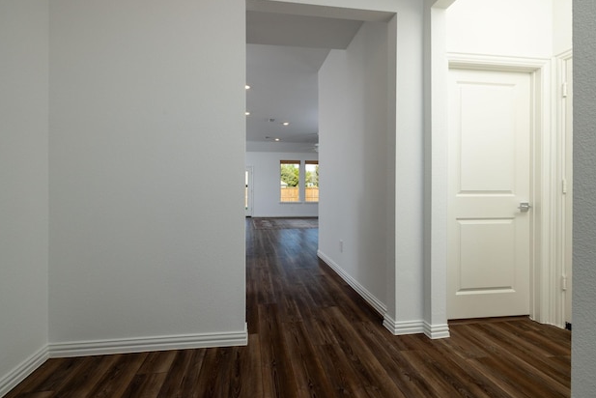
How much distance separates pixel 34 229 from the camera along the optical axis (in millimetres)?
1796

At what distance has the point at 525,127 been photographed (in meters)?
2.50

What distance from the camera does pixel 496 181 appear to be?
8.16 feet

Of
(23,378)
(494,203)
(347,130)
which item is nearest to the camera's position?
(23,378)

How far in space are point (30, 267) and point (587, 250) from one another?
2.51 meters

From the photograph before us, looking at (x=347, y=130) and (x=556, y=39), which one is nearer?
(x=556, y=39)

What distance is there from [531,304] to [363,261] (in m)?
1.37

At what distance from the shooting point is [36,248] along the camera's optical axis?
1815 millimetres

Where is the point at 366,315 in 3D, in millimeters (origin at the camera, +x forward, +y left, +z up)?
(2599, -562, -952)

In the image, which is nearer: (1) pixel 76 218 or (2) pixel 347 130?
(1) pixel 76 218

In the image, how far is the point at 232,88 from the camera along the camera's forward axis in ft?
6.75

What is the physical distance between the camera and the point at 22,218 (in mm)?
1708

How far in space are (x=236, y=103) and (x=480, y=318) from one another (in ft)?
8.13

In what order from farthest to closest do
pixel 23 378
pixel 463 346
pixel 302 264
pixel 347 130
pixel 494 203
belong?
pixel 302 264 > pixel 347 130 > pixel 494 203 > pixel 463 346 > pixel 23 378

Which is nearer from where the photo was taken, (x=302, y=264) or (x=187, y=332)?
(x=187, y=332)

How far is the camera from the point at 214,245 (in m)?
2.07

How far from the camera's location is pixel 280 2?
2.11 m

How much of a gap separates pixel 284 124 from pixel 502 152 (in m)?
5.96

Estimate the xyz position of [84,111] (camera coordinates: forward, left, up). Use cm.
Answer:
(194, 130, 53)

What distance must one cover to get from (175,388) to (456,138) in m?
2.48

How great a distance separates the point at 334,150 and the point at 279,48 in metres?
1.38

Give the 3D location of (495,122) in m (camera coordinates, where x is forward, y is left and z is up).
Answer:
(2.47, -1.55, 0.60)

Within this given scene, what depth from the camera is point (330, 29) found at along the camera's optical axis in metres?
3.05
